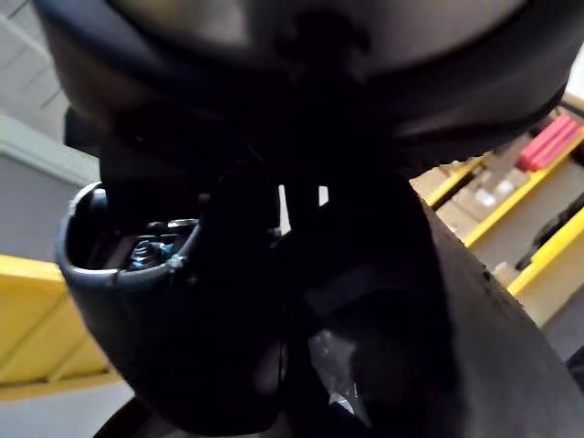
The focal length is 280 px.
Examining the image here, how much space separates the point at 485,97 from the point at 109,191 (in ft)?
0.28

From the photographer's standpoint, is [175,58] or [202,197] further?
[202,197]

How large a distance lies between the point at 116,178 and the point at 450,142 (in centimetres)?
7.6

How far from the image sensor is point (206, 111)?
0.170ft

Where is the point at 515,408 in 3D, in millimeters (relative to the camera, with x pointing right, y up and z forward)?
(53, -45, 67)

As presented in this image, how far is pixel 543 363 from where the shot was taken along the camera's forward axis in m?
0.07

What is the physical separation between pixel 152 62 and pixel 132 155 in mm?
22

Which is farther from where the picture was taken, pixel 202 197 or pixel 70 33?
pixel 202 197

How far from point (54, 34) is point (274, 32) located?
0.04 metres

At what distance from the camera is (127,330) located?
59 millimetres

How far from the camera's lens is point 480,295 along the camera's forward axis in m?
0.06

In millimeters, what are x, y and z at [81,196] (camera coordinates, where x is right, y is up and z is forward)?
(-52, 7, 66)

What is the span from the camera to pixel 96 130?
6.2 cm

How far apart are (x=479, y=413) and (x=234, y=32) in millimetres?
90

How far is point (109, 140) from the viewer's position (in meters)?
0.06

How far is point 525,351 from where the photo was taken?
66mm

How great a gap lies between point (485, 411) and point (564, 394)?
35 mm

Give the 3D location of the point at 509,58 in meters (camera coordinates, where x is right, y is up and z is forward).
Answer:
(0.040, 0.031, 0.052)

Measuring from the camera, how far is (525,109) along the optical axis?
0.198ft

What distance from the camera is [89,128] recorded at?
63 mm
